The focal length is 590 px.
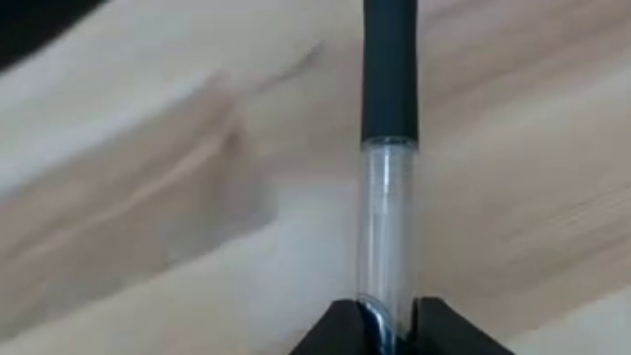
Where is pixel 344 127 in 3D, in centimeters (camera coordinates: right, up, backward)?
(0.7, 1.1, -13.6)

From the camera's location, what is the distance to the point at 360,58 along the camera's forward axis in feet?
0.47

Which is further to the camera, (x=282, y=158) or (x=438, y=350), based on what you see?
(x=282, y=158)

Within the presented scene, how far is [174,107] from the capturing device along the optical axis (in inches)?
5.58

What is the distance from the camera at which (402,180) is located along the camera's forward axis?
110 millimetres

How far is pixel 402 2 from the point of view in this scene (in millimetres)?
117

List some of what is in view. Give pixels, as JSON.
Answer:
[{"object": "clear barrel", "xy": [382, 167]}]

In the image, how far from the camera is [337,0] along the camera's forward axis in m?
0.15

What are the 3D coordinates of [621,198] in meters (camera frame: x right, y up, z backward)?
(0.067, -0.005, -0.125)

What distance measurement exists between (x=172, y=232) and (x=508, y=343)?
76 millimetres

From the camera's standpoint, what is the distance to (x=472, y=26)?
5.65 inches

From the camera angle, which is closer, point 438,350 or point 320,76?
point 438,350

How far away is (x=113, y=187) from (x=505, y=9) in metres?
0.10

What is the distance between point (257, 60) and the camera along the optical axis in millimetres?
145

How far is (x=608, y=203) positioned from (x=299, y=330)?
0.07 meters

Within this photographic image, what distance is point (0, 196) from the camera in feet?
0.45

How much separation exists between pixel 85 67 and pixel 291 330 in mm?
82
